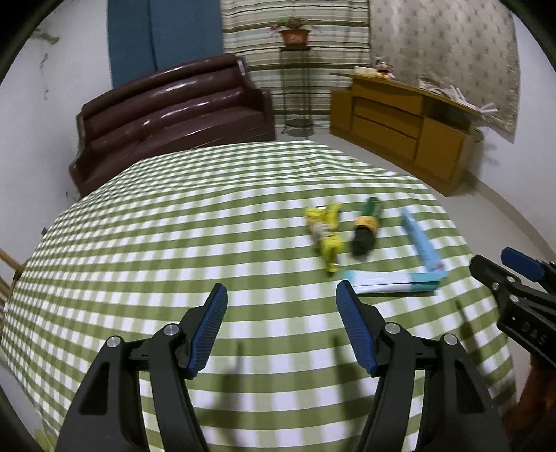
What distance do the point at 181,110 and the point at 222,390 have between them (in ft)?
7.09

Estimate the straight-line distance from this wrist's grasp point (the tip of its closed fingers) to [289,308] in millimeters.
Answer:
41

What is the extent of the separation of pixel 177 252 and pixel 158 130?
1.97 m

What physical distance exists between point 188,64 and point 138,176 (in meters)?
2.00

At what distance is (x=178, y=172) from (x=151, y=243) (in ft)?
0.71

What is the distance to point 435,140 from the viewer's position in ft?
3.53

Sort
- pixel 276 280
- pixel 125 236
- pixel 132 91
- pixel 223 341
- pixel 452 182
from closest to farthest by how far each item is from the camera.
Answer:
pixel 223 341 < pixel 276 280 < pixel 125 236 < pixel 452 182 < pixel 132 91

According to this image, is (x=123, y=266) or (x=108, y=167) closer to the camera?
(x=123, y=266)

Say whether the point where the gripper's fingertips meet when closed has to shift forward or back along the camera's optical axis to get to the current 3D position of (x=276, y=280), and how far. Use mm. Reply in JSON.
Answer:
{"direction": "forward", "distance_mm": 53}

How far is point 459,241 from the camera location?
7.38 inches

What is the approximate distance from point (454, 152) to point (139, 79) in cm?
272.8

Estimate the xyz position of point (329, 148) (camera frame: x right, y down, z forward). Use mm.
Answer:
(103, -185, 421)

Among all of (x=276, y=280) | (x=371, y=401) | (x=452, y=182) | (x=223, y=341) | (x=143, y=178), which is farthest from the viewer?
(x=452, y=182)

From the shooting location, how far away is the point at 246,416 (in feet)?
0.34

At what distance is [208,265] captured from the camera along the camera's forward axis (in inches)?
7.88

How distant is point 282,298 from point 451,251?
18.8cm

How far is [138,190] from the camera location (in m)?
0.34

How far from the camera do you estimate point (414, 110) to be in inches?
42.34

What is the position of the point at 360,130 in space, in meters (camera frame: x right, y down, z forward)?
(0.713, -0.937, 1.655)

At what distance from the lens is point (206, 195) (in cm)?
28.5

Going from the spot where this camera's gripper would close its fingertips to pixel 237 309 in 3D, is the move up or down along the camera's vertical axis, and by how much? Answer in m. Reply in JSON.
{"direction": "down", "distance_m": 0.027}

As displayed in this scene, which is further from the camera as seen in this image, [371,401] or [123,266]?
[123,266]

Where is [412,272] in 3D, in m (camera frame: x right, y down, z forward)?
(0.125, 0.035, 0.174)

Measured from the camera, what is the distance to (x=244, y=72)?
5.699 feet

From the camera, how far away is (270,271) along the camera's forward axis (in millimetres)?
190

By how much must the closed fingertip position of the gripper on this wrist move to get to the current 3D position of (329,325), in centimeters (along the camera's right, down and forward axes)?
(3.7, 3.4, 1.9)

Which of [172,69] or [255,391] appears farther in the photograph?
[172,69]
